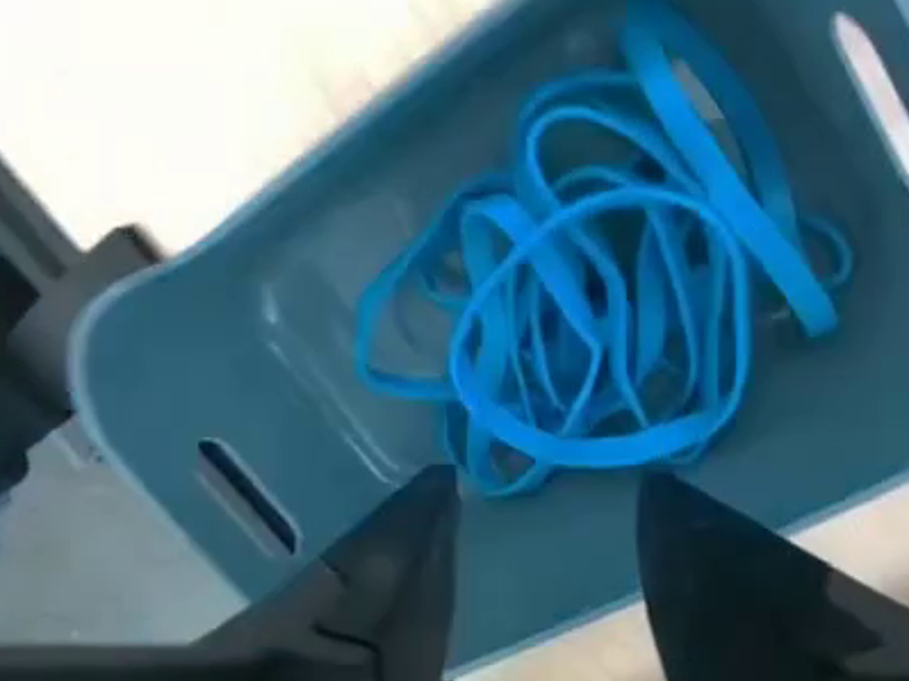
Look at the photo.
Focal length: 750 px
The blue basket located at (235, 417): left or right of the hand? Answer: Left.
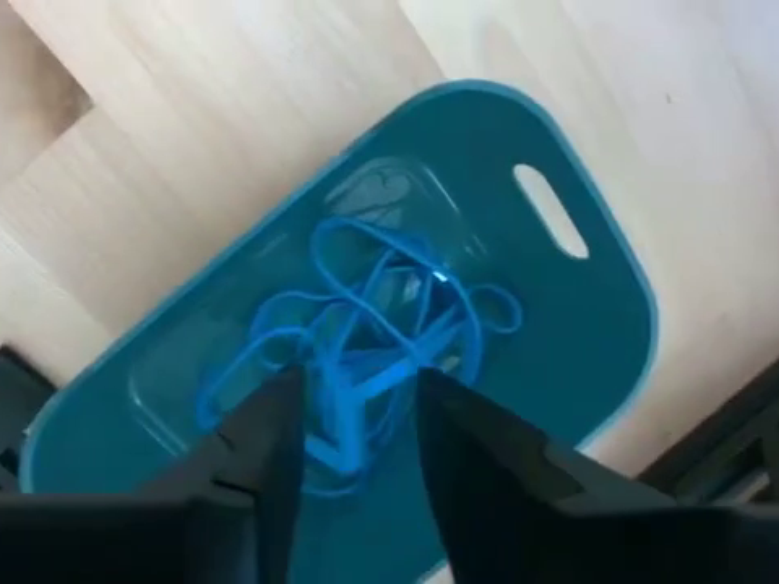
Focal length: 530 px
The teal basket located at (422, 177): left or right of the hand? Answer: Right.
